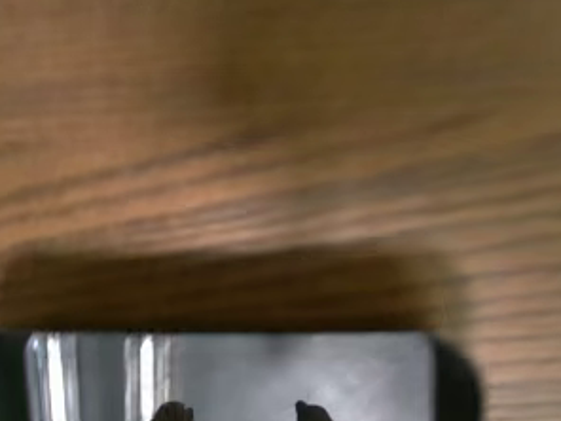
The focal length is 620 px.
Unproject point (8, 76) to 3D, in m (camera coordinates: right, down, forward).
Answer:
(-0.108, -0.053, 0.244)

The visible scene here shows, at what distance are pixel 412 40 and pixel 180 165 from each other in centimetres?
9.7

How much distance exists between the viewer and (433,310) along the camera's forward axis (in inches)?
9.20

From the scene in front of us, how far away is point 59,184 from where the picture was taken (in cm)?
24.4

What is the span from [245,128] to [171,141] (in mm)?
29

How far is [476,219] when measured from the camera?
9.09 inches

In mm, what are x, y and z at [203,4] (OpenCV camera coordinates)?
(-29, -76, 235)

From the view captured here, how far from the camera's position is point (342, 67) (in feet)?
0.761

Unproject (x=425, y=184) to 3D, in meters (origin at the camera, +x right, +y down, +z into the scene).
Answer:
(0.053, -0.009, 0.232)

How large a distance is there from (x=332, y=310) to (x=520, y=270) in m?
0.070

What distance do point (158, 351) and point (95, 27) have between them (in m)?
0.128

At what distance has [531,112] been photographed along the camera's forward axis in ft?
0.745

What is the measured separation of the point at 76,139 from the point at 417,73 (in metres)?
0.132

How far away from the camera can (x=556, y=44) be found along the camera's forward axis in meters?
0.225

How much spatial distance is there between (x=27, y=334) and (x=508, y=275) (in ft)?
0.596

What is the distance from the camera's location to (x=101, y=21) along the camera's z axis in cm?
23.9

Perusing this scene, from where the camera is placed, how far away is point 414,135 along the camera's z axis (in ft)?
0.758

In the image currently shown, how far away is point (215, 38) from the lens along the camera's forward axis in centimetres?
23.5
